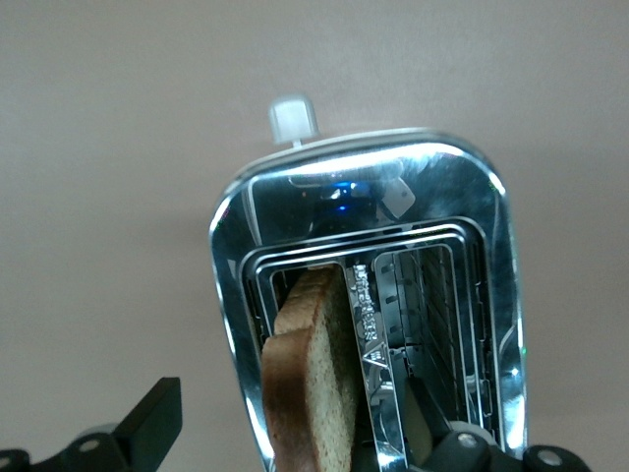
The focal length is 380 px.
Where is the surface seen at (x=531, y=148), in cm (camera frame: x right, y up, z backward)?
(19.3, 8.3, -34.2)

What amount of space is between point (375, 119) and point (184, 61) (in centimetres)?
18.0

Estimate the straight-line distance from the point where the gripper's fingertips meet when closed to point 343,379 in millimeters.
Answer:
57

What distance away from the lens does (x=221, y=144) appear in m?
0.356

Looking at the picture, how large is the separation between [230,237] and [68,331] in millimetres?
338

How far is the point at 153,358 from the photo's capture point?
16.34 inches

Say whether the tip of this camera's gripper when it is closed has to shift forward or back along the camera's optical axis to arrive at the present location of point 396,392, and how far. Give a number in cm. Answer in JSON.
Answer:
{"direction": "forward", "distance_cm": 4.1}

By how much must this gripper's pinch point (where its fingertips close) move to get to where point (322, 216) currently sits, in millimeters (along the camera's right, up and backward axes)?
(13, 73, -16)

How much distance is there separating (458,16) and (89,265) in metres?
0.422

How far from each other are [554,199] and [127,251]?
0.419 m

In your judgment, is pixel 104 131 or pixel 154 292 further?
pixel 154 292

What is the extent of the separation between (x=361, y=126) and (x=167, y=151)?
0.184 meters

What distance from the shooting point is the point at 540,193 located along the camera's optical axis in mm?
351

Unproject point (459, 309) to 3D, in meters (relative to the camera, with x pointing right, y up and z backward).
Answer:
(0.071, -0.035, -0.191)

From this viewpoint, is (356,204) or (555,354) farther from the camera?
(555,354)

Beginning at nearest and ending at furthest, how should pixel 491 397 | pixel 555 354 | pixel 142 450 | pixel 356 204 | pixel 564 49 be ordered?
1. pixel 142 450
2. pixel 356 204
3. pixel 491 397
4. pixel 564 49
5. pixel 555 354

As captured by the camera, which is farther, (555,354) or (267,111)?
(555,354)

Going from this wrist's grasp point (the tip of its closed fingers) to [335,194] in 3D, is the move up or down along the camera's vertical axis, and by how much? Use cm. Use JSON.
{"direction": "up", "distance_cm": 8.4}

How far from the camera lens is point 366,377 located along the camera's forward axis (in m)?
0.203

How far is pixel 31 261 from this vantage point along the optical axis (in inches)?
15.54

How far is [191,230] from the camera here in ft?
1.238

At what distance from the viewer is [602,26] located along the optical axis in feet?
1.036

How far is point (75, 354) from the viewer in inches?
16.50

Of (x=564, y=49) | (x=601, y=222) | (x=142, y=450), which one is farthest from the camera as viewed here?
(x=601, y=222)

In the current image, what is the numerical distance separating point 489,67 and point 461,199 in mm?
218

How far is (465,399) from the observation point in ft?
0.675

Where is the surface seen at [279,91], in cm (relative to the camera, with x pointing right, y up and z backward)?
(-3.4, 13.4, -34.2)
